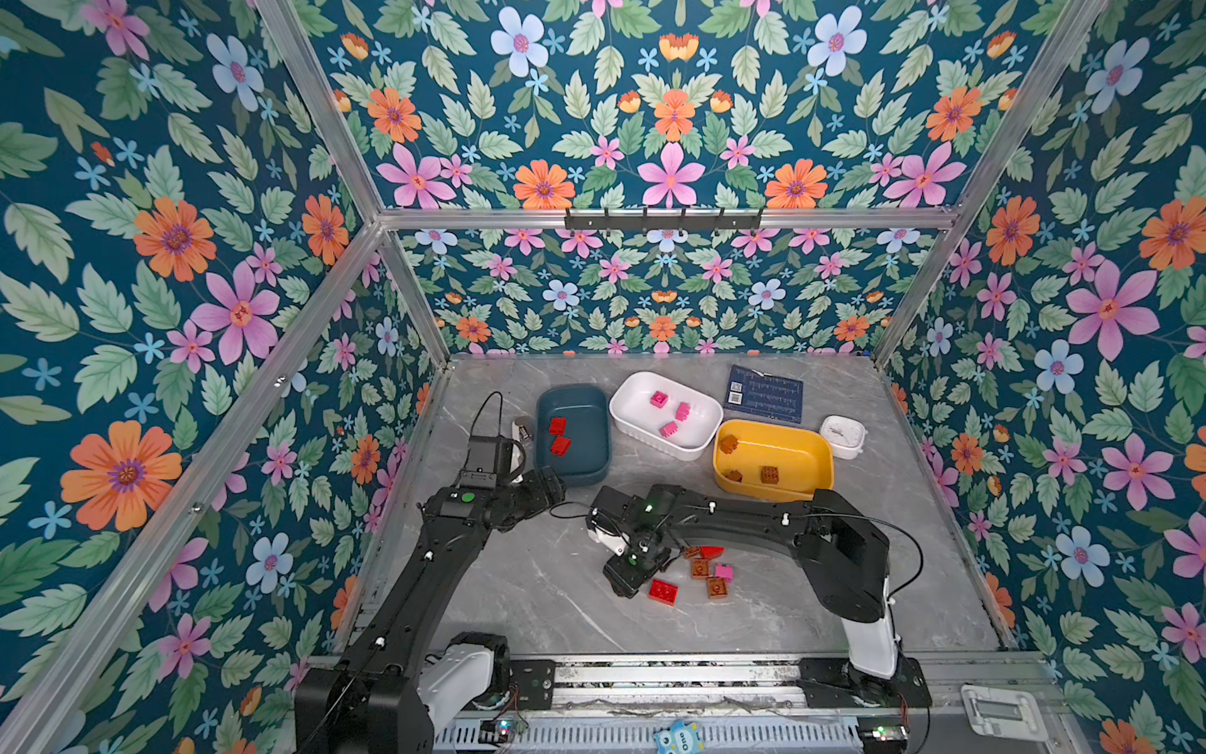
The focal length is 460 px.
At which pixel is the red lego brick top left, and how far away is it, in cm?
(560, 448), 103.4 cm
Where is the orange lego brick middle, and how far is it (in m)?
(700, 570), 0.864 m
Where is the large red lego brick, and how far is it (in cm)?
(661, 592), 83.9 cm
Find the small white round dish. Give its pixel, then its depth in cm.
(846, 436), 102.4 cm
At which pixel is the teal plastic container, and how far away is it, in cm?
(587, 447), 103.4 cm
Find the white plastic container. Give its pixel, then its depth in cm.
(689, 434), 106.4 cm
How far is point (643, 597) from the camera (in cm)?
84.7
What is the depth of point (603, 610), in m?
0.832
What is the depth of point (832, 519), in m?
0.495
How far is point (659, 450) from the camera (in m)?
1.023
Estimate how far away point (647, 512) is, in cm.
62.4
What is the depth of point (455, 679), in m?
0.551
